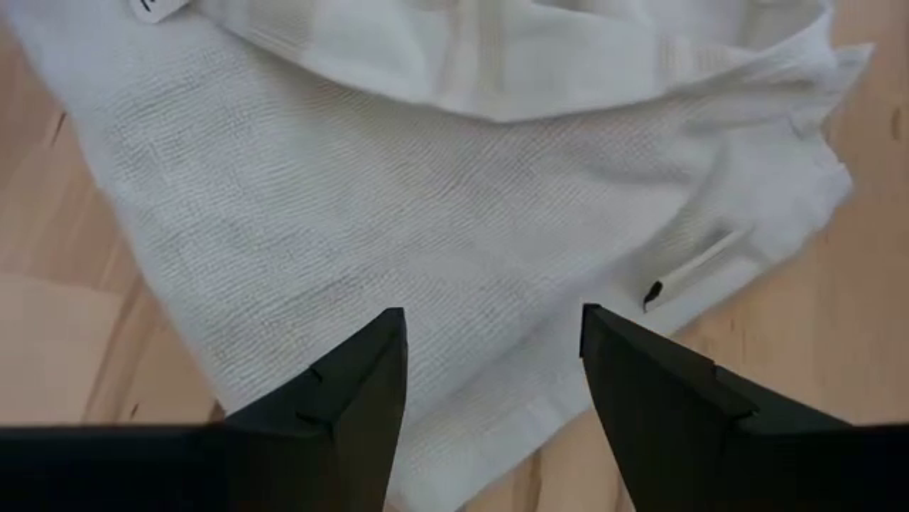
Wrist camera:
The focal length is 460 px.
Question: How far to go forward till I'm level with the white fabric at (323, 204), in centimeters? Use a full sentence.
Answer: Counting only the direction the gripper points, the white fabric at (323, 204) is ahead of the jaw tips by 3.8 centimeters.

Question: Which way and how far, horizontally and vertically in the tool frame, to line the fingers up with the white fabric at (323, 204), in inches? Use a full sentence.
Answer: The sideways and vertical offset from the gripper's axis to the white fabric at (323, 204) is 1.9 inches left and 0.9 inches up.

